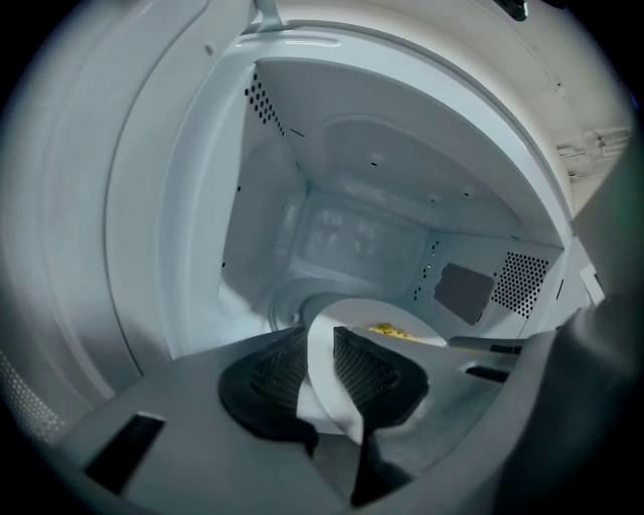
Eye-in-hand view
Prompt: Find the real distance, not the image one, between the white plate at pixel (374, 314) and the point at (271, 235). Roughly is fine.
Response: 176 millimeters.

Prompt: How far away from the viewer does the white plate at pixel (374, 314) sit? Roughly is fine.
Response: 142 millimeters.

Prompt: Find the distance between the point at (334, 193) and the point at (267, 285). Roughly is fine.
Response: 203 millimeters.

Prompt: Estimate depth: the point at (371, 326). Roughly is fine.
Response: 135 millimeters.

